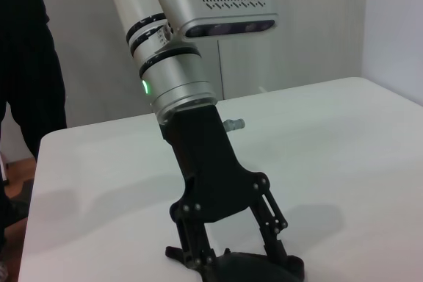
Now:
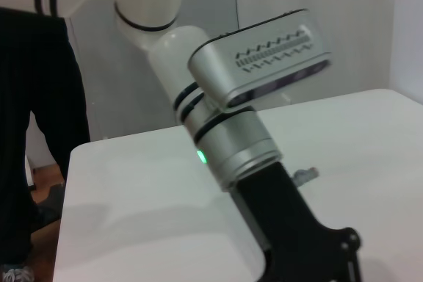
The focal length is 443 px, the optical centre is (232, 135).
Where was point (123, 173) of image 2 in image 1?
[94, 160]
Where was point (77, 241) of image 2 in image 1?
[46, 226]
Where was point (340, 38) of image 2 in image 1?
[315, 30]
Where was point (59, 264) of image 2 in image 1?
[27, 248]
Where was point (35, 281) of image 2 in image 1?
[9, 277]
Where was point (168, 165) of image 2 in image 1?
[141, 151]
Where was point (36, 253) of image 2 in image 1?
[10, 248]
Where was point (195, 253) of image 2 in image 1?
[166, 235]
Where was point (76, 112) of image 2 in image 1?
[49, 104]
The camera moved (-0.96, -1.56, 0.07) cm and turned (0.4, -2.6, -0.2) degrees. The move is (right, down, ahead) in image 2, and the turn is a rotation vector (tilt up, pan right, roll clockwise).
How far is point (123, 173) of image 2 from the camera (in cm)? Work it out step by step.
Same point in image 1: (94, 160)
Lens distortion: small
Corrected for the turn = (94, 160) rotated by (-0.4, 2.6, 0.2) degrees = (116, 162)
Parallax in y = 162 - 173 = -11 px
Pixels from centre = 162 - 135 = 27 px
Depth = (focal length * move down - pixels from centre * move ahead) / parallax = (443 * (-1.56) - 27 * 0.07) / (-11) = (-691.08 - 1.89) / (-11) = -692.97 / (-11) = 63.0 cm
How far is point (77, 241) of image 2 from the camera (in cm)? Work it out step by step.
Same point in image 1: (46, 226)
Lens distortion: small
Corrected for the turn = (46, 226) rotated by (-0.4, 2.6, 0.2) degrees = (69, 227)
Parallax in y = 227 - 241 = -14 px
Pixels from centre = 227 - 135 = 92 px
Depth = (focal length * move down - pixels from centre * move ahead) / parallax = (443 * (-1.56) - 92 * 0.07) / (-14) = (-691.08 - 6.44) / (-14) = -697.52 / (-14) = 49.8 cm
